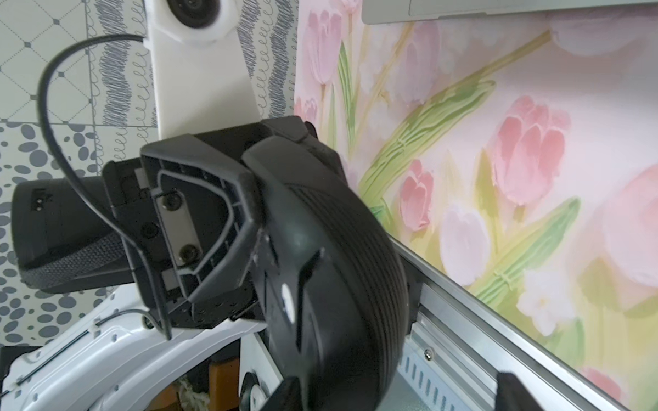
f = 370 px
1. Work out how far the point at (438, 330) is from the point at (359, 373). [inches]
11.4 inches
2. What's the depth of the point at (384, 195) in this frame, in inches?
16.3 inches
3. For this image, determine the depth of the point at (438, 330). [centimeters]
35.1 centimeters
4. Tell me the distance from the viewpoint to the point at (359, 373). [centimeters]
8.9 centimeters
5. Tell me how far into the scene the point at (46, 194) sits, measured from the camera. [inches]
9.3 inches
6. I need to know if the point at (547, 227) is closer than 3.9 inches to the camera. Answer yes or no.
no
